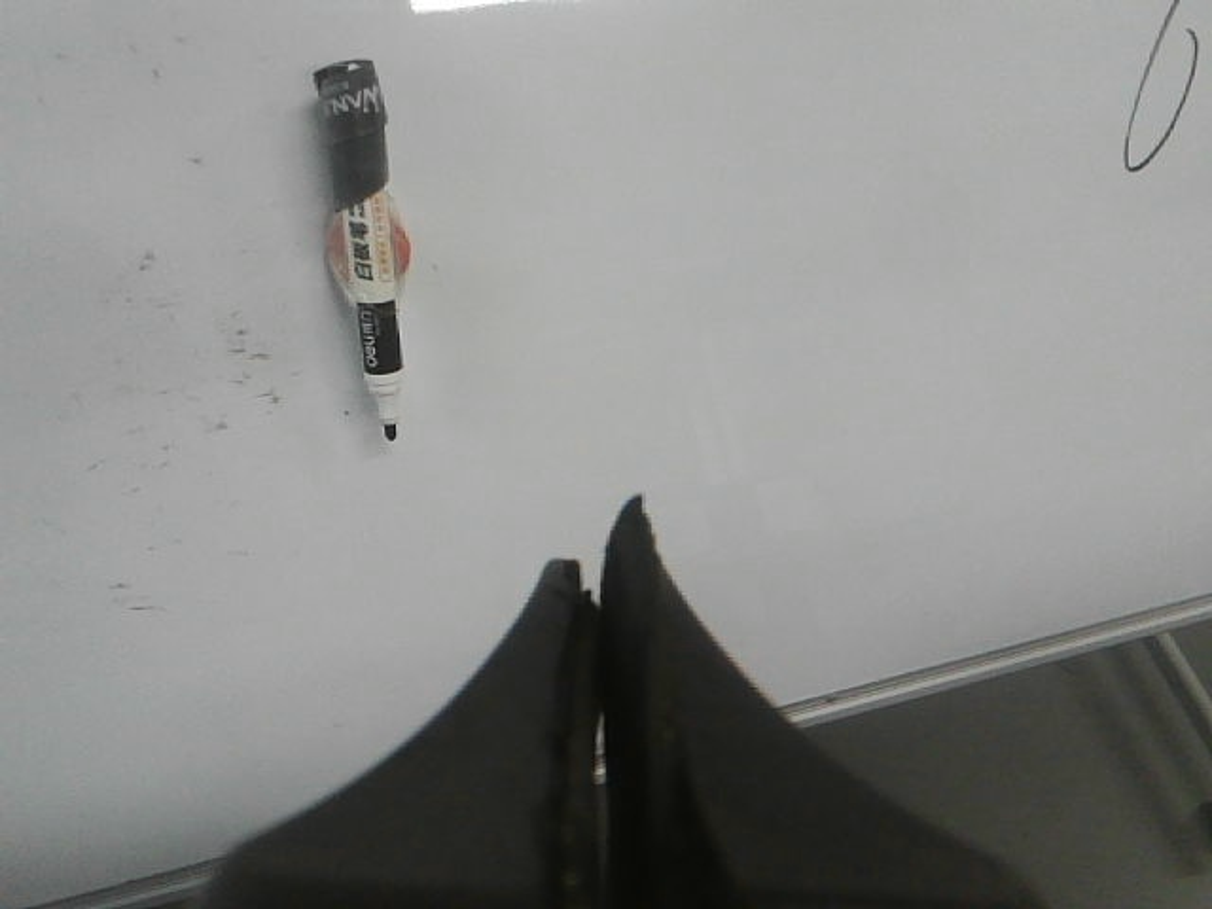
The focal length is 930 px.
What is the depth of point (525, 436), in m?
0.398
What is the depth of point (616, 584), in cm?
11.2
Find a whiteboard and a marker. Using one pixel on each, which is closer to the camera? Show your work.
Whiteboard: at (819, 275), depth: about 40.0 cm
Marker: at (368, 241), depth: about 32.8 cm
Compare the depths: 32.8 < 40.0
Closer to the camera: marker
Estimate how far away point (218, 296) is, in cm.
34.8
